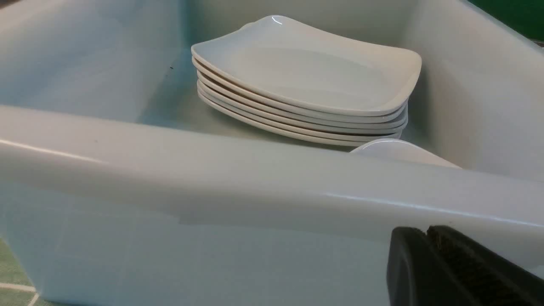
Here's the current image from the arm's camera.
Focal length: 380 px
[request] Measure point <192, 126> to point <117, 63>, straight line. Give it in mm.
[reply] About 99 millimetres.
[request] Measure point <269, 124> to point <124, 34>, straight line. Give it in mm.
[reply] About 164 millimetres.
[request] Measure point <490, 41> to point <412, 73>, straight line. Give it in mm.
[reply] About 85 millimetres.
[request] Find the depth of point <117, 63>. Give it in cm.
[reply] Maybe 35.9 centimetres.
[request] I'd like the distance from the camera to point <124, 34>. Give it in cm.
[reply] Looks like 37.1 centimetres.
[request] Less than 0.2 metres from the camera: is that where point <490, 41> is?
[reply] no
